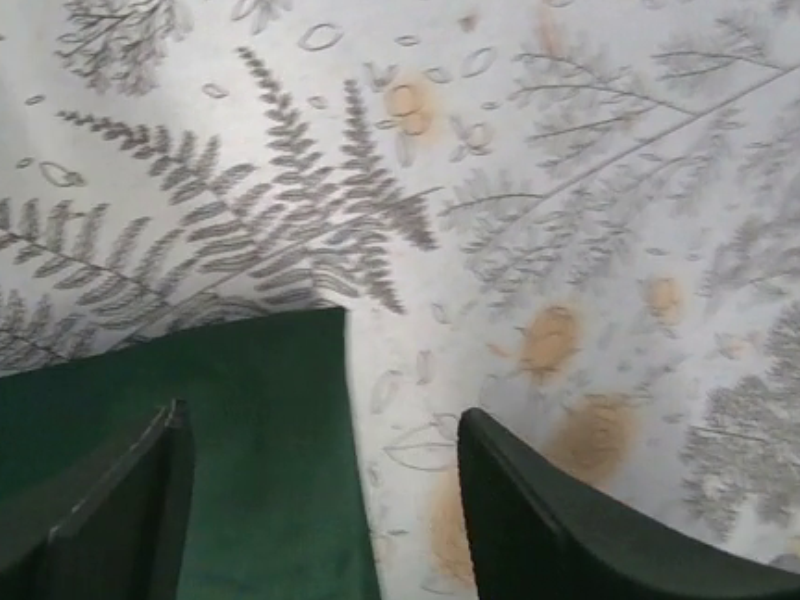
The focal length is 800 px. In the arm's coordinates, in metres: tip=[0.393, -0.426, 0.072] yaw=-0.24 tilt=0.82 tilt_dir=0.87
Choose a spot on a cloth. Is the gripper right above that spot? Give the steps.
Cloth: pixel (652, 121)
Spot straight below the gripper: (241, 367)
Offset right in the picture ≈ 0.131 m
Offset up in the picture ≈ 0.063 m
Picture right, in the arm's axes = (cos(yaw), sin(yaw)) = (cos(-0.24), sin(-0.24)) = (0.971, -0.238)
Picture up, in the arm's axes = (-sin(yaw), cos(yaw)) = (0.238, 0.971)
Move = offset right × picture right + offset up × picture up = 0.131 × (0.971, -0.238) + 0.063 × (0.238, 0.971) = (0.142, 0.030) m
Goal = tip + move = (0.393, -0.426) + (0.142, 0.030) = (0.535, -0.396) m
Distance to move = √(0.142² + 0.030²) = 0.145 m
Lined up (within 0.02 m)? 0.145 ≥ 0.02, so no
